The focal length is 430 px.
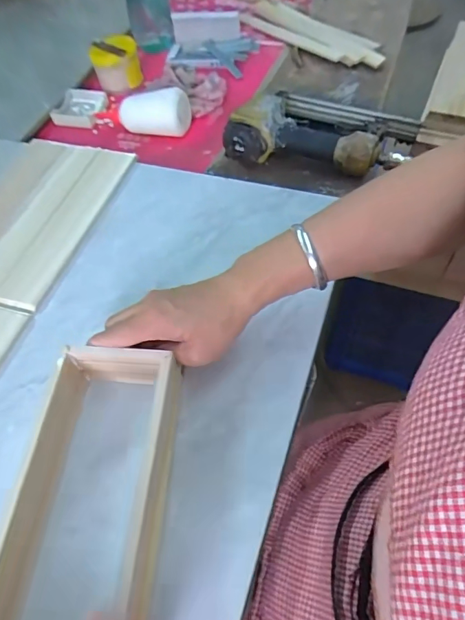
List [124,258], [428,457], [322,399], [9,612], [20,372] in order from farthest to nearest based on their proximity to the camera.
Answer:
[322,399] → [124,258] → [20,372] → [9,612] → [428,457]

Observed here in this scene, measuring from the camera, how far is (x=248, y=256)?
38.2 cm

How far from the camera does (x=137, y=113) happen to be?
62.6cm

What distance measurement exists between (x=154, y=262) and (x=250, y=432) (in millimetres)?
231

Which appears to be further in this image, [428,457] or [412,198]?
[412,198]

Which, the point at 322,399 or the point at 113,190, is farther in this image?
the point at 322,399

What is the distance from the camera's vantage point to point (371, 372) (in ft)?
3.615

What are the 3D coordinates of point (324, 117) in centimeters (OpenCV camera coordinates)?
(13.3, -27.8, 62.1)

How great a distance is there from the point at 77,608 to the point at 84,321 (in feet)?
0.866

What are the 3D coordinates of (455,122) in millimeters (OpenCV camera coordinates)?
(303, -254, 582)

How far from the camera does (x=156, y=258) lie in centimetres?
50.4

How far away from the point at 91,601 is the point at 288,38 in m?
0.883

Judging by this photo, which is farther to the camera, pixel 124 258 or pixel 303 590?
pixel 124 258

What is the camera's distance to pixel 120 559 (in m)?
0.340

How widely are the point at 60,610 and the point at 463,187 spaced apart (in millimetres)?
430

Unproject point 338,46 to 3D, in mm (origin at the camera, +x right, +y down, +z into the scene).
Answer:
(181, -449, 729)

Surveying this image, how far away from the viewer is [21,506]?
35.8 centimetres

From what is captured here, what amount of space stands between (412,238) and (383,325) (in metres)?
0.614

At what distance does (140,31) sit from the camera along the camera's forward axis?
848 mm

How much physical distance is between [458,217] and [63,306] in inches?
15.75

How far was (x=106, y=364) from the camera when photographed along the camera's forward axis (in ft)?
1.269

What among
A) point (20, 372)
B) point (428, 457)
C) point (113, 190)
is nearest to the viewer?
point (428, 457)

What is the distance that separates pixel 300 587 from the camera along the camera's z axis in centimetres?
33.9
